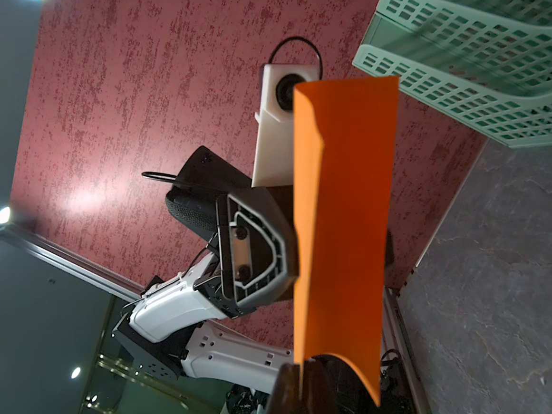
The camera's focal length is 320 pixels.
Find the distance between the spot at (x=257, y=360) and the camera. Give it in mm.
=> 471mm
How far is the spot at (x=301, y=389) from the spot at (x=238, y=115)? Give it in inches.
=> 26.2in
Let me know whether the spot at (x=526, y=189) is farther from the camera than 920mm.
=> Nope
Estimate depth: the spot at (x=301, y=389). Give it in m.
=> 0.085m
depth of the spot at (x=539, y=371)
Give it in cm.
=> 29.1cm
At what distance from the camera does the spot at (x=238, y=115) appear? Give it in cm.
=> 70.3cm
